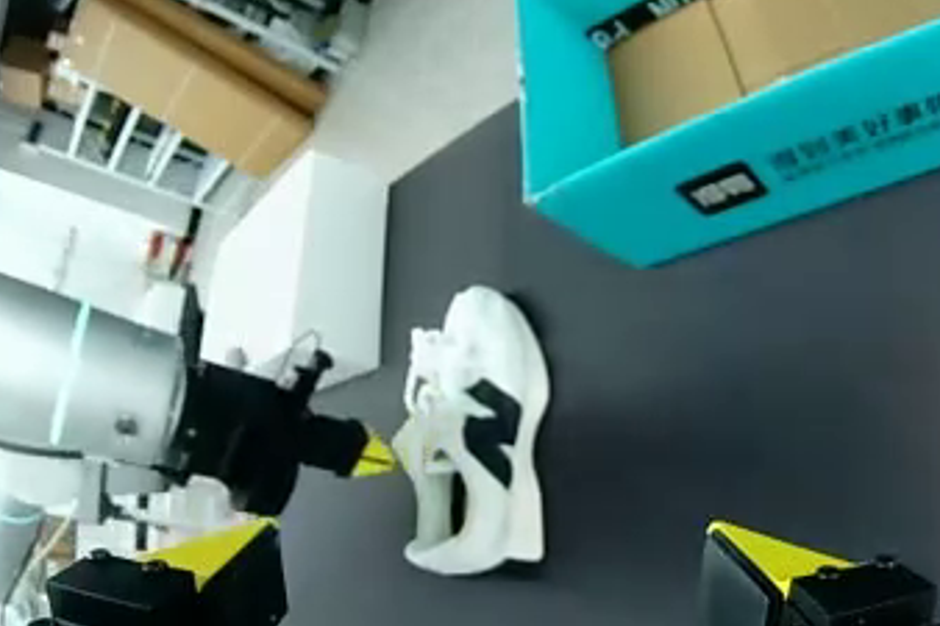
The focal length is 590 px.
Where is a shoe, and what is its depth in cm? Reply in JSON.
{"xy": [476, 379], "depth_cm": 54.7}
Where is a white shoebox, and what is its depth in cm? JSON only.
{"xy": [304, 260], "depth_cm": 74.2}
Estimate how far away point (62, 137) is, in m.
4.08
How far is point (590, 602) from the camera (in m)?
0.47
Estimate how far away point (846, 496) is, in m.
0.35
